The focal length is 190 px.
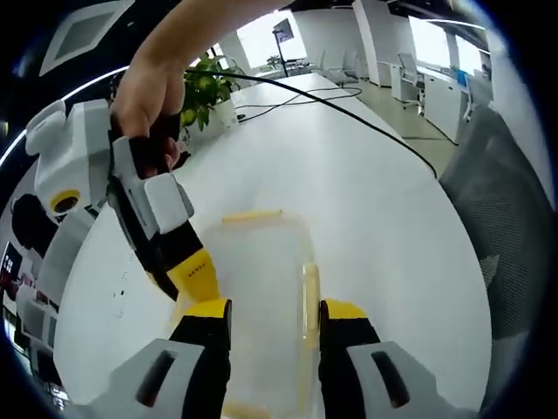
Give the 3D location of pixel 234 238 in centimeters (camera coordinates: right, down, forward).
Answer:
(-6.0, 3.2, 25.8)

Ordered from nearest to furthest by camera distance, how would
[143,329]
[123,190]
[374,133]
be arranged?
1. [123,190]
2. [143,329]
3. [374,133]

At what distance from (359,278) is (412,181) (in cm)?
19.1

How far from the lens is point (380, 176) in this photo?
0.26 metres

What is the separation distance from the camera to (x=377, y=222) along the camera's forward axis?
0.694ft

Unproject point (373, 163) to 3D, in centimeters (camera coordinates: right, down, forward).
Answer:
(17.3, -9.3, 28.5)

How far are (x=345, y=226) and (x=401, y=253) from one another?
3.16 inches

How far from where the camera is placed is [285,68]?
2.36 m

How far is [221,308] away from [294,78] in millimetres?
1579

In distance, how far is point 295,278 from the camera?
19.6 cm

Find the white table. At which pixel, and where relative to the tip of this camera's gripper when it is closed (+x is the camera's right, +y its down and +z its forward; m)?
(366, 192), offset (0.136, -0.085, 0.123)

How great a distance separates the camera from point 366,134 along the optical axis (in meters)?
0.35

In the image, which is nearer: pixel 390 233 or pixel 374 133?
pixel 390 233

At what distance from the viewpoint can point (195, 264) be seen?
92 millimetres

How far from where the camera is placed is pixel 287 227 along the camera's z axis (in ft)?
0.81

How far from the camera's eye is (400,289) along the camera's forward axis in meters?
0.15

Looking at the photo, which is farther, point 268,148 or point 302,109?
point 302,109

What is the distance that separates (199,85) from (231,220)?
462mm
